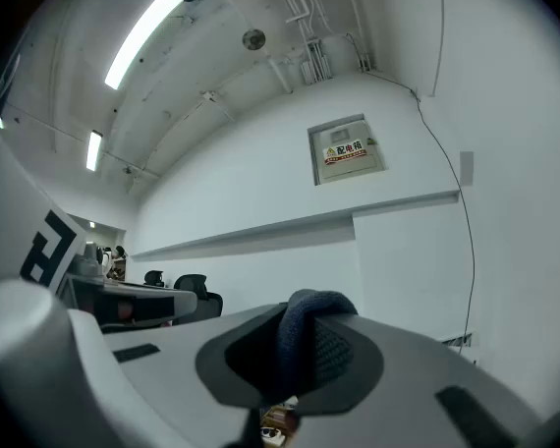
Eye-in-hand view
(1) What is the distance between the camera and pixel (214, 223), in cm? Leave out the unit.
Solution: 128.3
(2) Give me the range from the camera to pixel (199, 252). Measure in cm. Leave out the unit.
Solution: 156.7
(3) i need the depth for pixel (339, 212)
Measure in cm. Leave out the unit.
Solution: 81.9
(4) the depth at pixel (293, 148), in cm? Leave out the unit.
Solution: 108.6
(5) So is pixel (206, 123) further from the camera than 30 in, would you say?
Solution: yes
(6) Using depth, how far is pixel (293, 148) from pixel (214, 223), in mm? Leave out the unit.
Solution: 914
